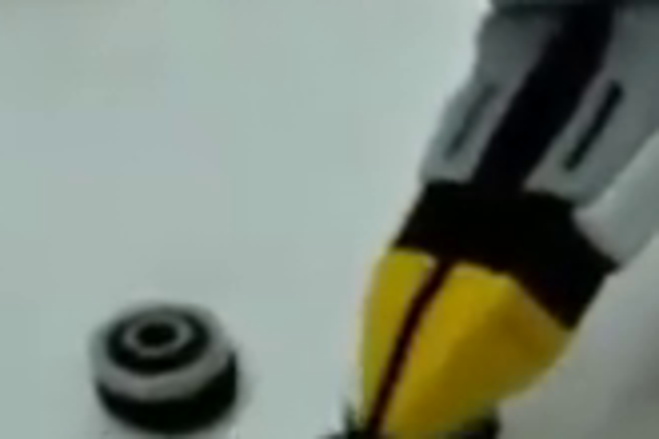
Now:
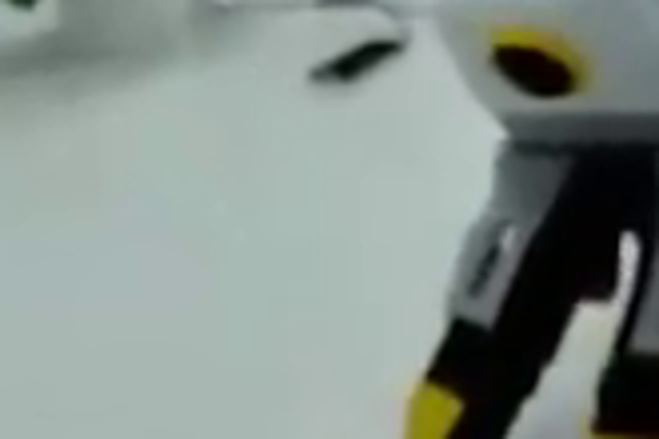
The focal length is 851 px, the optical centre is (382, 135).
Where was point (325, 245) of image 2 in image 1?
[324, 107]
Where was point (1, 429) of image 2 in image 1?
[4, 238]
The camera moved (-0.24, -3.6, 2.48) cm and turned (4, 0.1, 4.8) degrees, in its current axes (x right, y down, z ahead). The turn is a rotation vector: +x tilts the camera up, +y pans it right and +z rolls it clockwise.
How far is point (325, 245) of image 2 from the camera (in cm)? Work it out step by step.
Same point in image 1: (324, 107)
Lens distortion: small
Corrected for the turn = (324, 107) rotated by (-4, -0.1, -4.8) degrees = (323, 171)
Parallax in y = 171 - 245 = -74 px
Pixels from centre = 171 - 135 = 36 px
Depth = (focal length * move down - pixels from centre * move ahead) / parallax = (851 * (-3.6) - 36 * 2.48) / (-74) = (-3063.6 - 89.28) / (-74) = -3152.88 / (-74) = 42.6 cm
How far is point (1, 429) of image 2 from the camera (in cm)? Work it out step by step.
Same point in image 1: (4, 238)
Lens distortion: too large to triangulate
Depth: about 28.8 cm
